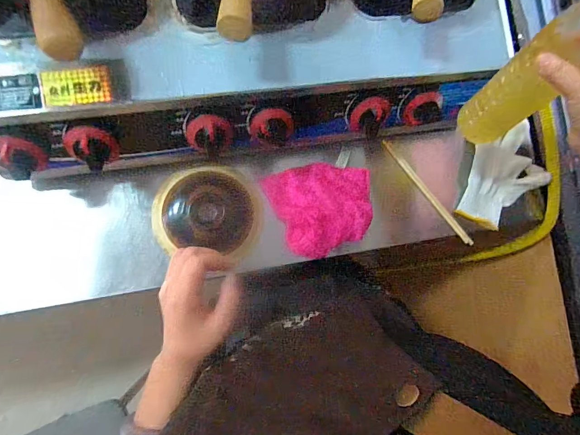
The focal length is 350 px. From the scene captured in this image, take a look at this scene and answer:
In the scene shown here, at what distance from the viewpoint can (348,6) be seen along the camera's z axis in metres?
0.466

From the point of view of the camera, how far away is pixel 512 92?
0.402 meters

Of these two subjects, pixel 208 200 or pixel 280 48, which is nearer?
pixel 280 48

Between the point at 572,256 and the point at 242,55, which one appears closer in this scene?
the point at 242,55

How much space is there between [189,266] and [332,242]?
0.256m

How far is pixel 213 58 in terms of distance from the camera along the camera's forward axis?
1.389ft

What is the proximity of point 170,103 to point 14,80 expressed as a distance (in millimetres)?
163

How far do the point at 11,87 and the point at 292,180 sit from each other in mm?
352

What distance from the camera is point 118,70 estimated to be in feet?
1.339

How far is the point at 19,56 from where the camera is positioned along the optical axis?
1.296 ft

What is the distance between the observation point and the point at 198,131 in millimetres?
434

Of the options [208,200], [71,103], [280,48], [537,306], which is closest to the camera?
[71,103]

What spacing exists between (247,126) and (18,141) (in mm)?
261

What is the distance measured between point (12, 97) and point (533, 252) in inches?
32.98

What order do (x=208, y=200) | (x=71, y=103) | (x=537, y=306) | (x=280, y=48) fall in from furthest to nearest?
1. (x=537, y=306)
2. (x=208, y=200)
3. (x=280, y=48)
4. (x=71, y=103)

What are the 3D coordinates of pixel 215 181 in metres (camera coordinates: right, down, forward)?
(-0.106, -0.051, 0.496)

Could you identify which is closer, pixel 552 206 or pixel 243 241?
pixel 243 241

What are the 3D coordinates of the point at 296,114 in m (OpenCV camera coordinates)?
(0.009, -0.139, 0.476)

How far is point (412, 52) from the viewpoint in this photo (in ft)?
1.548

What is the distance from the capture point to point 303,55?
1.467ft

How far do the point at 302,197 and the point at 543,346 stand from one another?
559mm

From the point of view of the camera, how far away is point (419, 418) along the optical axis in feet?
0.598

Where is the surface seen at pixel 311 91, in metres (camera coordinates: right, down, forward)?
(0.028, -0.164, 0.461)
